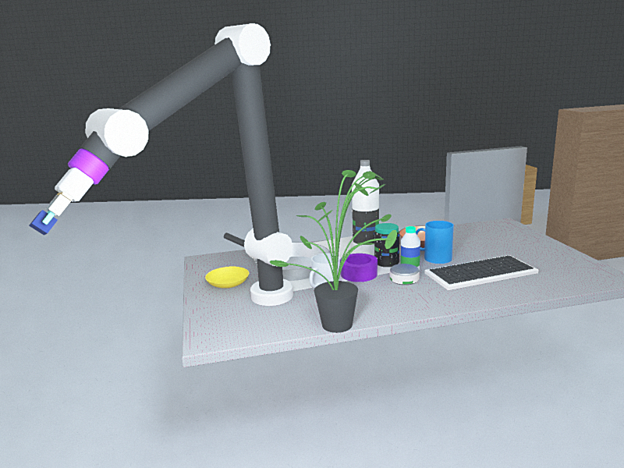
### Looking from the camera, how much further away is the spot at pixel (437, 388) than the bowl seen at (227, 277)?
Around 54 cm

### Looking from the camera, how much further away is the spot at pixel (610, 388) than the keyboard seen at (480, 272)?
Around 57 cm

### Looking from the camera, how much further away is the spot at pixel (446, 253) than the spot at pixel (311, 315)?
Around 28 cm

